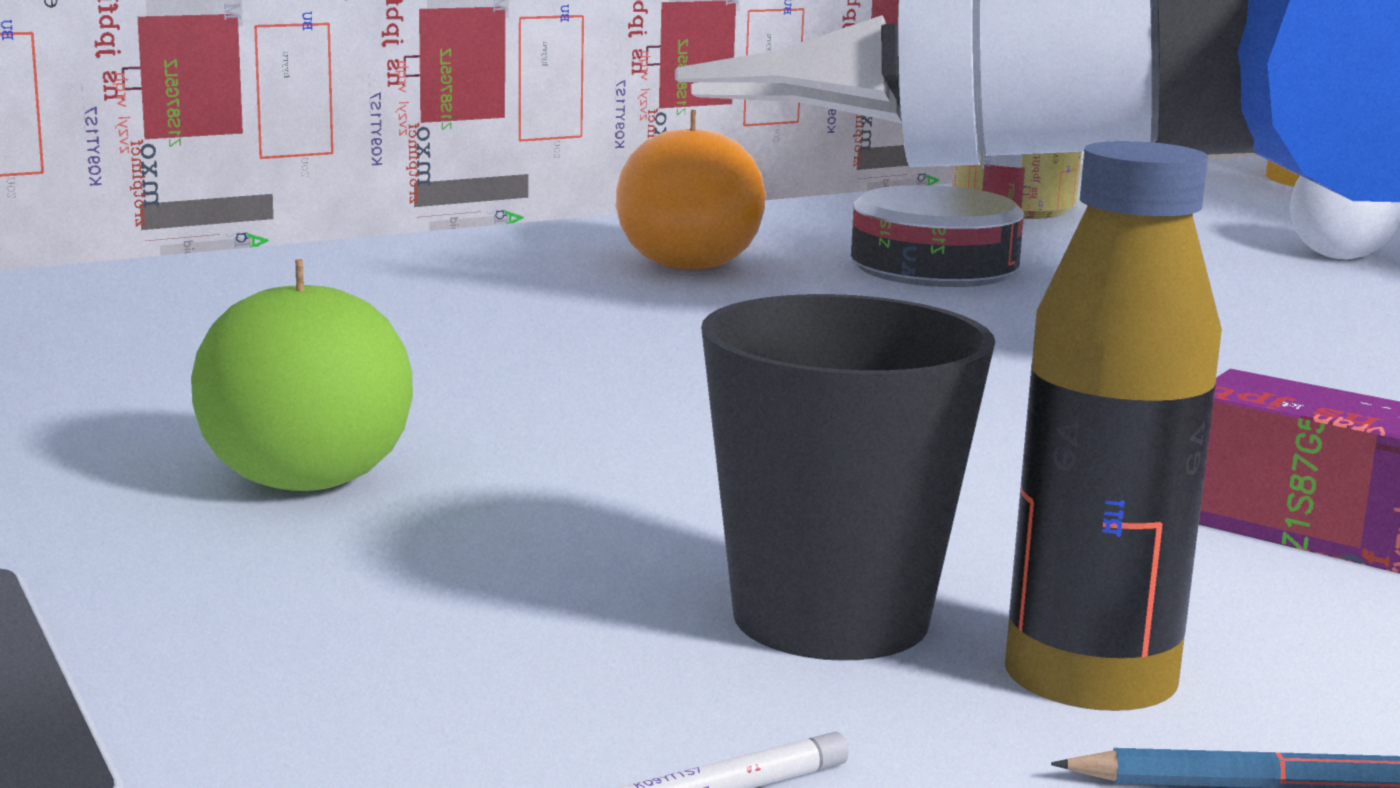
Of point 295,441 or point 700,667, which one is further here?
point 295,441

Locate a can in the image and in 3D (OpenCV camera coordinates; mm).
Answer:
[936,235], at (114, -76, 895)

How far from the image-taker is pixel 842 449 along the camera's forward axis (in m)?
0.48

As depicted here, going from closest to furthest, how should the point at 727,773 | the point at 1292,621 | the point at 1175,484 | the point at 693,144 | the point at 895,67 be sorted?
1. the point at 727,773
2. the point at 1175,484
3. the point at 1292,621
4. the point at 895,67
5. the point at 693,144

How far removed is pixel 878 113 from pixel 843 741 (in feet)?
1.29

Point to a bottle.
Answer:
[1116,438]

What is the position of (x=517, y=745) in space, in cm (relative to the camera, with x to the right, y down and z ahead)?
(-4.5, 8.6, 45.4)

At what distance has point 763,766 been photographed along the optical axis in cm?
43.5

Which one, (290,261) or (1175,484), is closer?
(1175,484)

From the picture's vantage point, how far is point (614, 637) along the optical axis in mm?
514

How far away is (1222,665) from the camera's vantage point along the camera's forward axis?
1.672 feet

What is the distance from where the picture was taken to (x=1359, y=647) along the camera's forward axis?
524 mm

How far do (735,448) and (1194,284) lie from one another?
4.93 inches

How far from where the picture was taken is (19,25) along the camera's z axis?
3.554 ft

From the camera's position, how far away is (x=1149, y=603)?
474 mm

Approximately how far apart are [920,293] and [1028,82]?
0.631 feet

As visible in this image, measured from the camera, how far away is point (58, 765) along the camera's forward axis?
42.1 centimetres

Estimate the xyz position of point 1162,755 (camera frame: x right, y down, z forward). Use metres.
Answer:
(0.110, 0.086, 0.443)

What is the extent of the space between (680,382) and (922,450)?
10.61 inches
